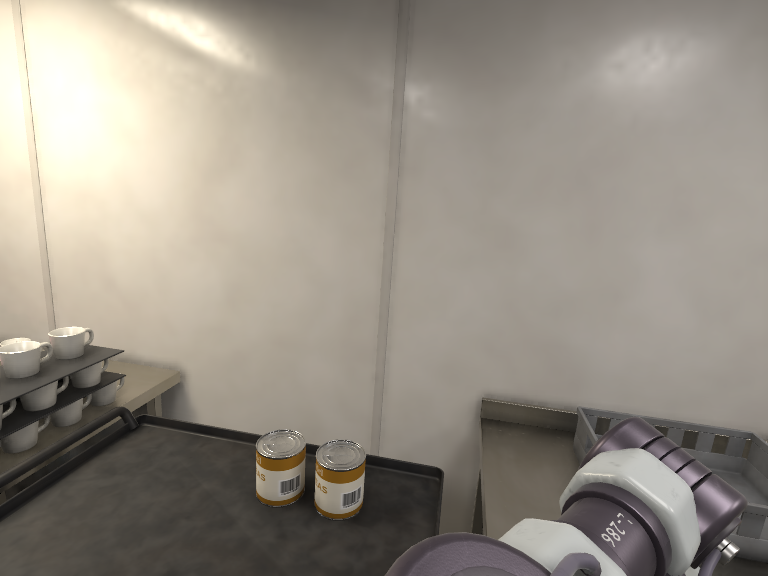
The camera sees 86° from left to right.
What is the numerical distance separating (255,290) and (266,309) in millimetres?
70

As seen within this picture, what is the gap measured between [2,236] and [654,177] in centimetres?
208.1

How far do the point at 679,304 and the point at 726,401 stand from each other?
0.30 metres

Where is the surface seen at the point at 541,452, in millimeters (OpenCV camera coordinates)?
(409, 427, 1074)

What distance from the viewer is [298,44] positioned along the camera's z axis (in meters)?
1.14

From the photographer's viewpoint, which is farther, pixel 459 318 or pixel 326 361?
pixel 326 361

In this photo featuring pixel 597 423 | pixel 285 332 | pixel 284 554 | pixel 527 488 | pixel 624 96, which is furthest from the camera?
pixel 285 332

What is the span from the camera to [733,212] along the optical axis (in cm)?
101.7

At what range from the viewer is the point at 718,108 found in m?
0.98

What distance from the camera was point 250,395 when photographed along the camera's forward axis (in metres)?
1.40

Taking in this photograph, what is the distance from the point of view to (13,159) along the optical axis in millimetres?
1396

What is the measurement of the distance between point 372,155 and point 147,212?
2.505 feet

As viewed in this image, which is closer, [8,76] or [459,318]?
[459,318]

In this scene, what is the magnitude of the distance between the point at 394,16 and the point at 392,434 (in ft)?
3.94

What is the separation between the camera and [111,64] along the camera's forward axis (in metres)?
1.26

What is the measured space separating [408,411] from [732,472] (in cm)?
83.8

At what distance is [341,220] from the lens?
3.986 ft

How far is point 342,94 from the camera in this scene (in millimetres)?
1143

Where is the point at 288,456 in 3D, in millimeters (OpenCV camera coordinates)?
(-189, 334, 819)

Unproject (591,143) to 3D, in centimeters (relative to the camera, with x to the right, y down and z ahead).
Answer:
(52.6, -36.6, 104.7)

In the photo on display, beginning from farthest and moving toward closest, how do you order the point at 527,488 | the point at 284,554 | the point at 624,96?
the point at 624,96, the point at 527,488, the point at 284,554

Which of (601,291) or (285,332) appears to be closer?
(601,291)

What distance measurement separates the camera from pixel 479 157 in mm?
1106
